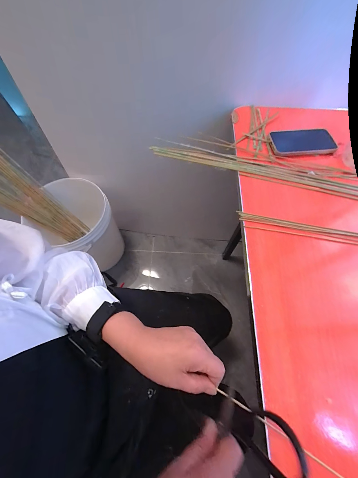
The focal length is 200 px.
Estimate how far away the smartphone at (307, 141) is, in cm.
45.4
